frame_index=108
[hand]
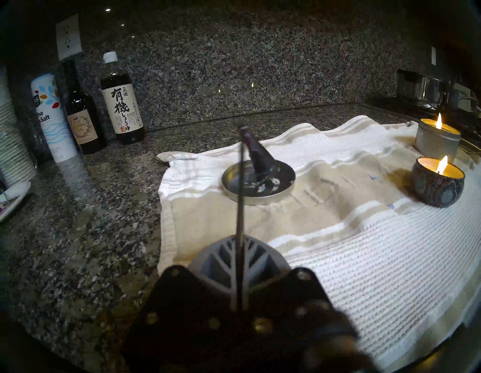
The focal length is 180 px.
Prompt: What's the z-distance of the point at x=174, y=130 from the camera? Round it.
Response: 47cm

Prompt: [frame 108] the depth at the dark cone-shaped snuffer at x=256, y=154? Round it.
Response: 19cm

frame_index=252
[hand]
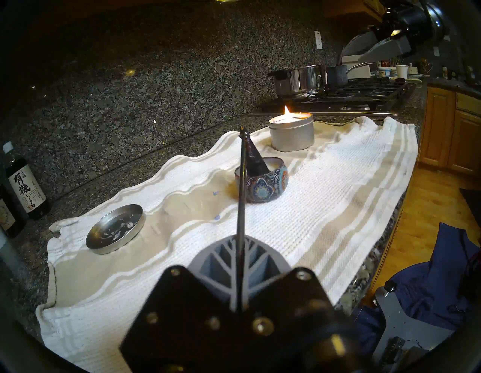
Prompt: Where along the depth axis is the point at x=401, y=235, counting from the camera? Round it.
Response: 106cm

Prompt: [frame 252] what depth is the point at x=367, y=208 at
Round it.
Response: 16cm

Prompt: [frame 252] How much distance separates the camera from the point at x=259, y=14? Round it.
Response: 68cm

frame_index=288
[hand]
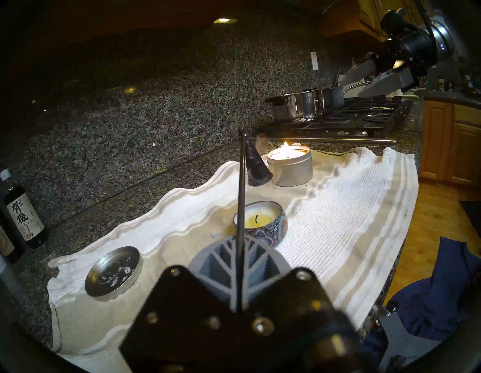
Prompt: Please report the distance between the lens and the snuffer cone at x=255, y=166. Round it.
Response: 20cm

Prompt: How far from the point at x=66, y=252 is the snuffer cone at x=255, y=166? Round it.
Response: 40cm

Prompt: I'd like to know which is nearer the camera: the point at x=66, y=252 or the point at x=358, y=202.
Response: The point at x=358, y=202

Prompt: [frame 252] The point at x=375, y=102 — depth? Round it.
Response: 42cm

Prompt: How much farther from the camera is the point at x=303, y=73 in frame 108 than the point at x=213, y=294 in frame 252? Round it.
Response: 47cm

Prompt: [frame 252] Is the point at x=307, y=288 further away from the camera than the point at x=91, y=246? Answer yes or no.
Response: No

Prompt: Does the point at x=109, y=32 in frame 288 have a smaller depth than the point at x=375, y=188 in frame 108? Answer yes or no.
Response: No

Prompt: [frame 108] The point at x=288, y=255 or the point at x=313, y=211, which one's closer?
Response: The point at x=288, y=255

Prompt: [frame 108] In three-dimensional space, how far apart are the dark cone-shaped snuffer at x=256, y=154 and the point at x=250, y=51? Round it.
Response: 43cm

